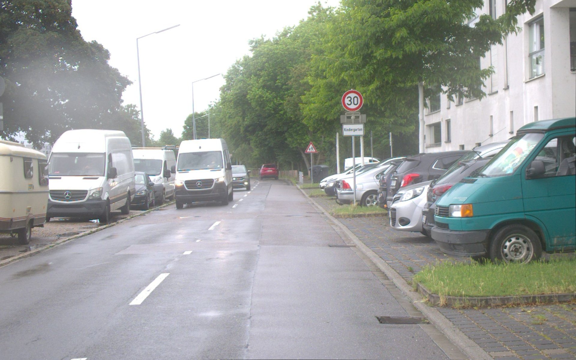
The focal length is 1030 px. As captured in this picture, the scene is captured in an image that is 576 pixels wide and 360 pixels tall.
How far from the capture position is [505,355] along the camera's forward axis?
7.74m

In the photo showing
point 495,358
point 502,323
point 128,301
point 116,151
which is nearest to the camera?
point 495,358

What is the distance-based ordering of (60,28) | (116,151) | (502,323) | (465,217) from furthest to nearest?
(60,28)
(116,151)
(465,217)
(502,323)

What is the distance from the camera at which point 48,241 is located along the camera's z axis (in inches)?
853

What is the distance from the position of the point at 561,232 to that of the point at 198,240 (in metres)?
8.63

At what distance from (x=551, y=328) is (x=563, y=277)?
2.26 metres

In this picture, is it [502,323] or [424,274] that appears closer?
[502,323]

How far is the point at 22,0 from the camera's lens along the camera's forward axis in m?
60.6

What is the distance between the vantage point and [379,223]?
23.8m

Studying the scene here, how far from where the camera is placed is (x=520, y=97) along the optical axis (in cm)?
4213

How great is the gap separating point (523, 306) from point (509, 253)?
102 inches

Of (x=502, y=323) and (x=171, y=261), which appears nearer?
(x=502, y=323)

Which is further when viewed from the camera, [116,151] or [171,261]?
[116,151]

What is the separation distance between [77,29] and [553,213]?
2077 inches

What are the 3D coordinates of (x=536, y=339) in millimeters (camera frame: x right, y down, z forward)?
(2066, 1334, 8477)

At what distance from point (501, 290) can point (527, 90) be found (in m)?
31.7

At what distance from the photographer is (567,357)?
7.63 m

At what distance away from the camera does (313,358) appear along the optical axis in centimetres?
787

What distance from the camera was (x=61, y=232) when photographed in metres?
24.7

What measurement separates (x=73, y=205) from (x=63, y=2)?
34.2 meters

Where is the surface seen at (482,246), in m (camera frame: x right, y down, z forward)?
(2.44, 0.87, 12.79)

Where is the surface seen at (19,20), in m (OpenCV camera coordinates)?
(-15.84, -9.19, 61.01)

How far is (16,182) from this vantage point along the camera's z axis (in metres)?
19.6
